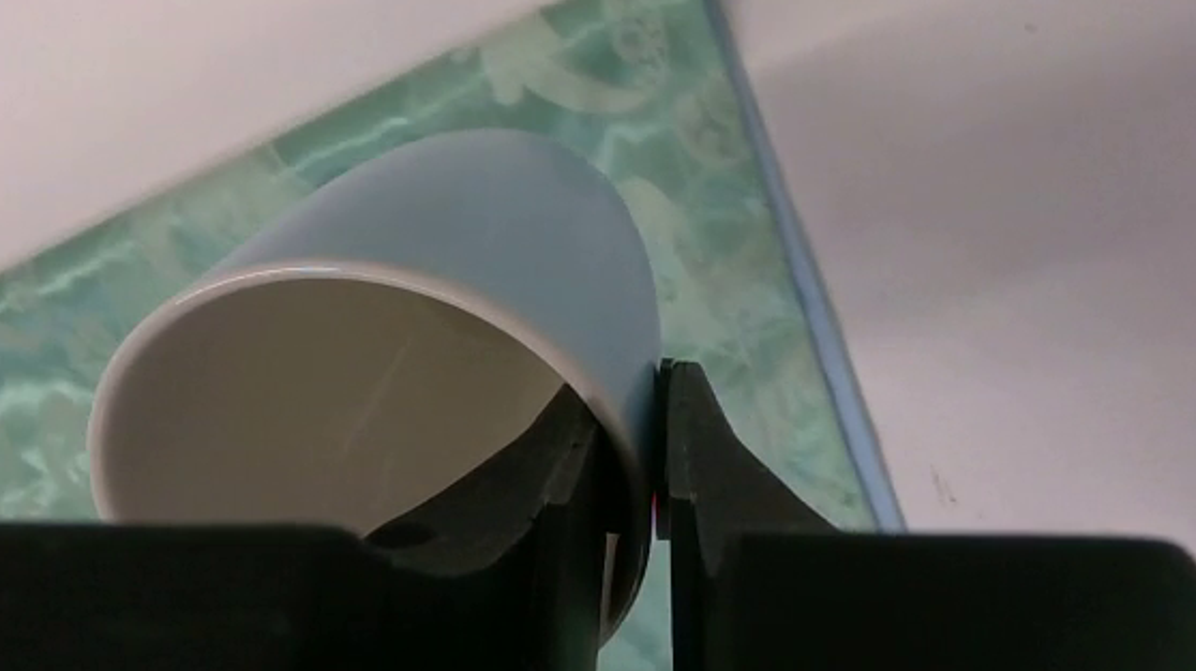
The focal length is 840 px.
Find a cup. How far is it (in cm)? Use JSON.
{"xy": [386, 333], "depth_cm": 17.0}
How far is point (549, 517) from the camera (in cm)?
8.1
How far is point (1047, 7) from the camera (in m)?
0.29
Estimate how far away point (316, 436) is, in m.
0.15
